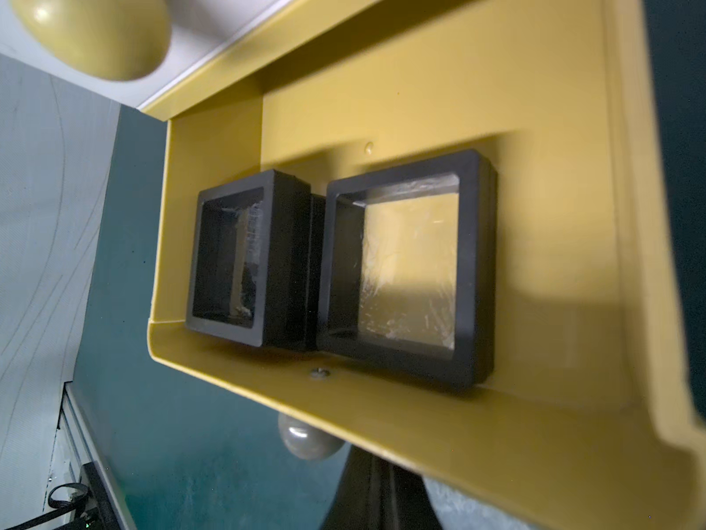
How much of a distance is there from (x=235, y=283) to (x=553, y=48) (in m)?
0.171

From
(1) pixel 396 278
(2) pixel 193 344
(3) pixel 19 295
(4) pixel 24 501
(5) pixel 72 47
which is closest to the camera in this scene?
(5) pixel 72 47

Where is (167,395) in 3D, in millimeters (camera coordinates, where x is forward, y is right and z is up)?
(276, -163, -108)

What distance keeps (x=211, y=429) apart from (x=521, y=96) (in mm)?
261

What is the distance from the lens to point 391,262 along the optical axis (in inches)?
5.09

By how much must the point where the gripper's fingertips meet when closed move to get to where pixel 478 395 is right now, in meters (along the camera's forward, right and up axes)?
(0.008, 0.034, 0.007)

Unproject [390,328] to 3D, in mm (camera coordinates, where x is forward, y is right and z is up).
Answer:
(128, 17, -25)

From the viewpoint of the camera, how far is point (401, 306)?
0.412 feet

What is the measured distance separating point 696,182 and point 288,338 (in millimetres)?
148

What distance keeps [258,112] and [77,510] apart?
1.487ft

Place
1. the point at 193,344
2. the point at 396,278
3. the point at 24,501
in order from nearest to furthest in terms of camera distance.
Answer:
the point at 396,278 < the point at 193,344 < the point at 24,501

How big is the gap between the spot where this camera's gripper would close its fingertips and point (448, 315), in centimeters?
4.5

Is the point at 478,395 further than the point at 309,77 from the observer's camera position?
No

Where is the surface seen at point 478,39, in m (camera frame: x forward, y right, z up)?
(0.110, 0.049, 0.081)

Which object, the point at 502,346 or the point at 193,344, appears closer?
the point at 502,346

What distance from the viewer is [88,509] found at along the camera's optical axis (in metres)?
0.353

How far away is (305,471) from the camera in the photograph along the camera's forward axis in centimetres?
16.0

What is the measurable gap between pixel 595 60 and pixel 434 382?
0.375ft

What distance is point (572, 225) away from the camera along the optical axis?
0.091 m

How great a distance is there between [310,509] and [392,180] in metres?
0.156

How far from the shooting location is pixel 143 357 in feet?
1.054

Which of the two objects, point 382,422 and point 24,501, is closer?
point 382,422

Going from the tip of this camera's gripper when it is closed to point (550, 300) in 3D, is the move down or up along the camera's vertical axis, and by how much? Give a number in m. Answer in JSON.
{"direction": "up", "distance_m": 0.038}

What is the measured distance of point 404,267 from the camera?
126 millimetres

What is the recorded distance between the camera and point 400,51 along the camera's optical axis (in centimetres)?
13.2

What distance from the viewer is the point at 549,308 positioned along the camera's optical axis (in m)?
0.095

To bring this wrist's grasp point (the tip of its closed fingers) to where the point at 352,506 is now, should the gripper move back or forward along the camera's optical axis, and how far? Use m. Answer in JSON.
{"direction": "back", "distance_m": 0.032}
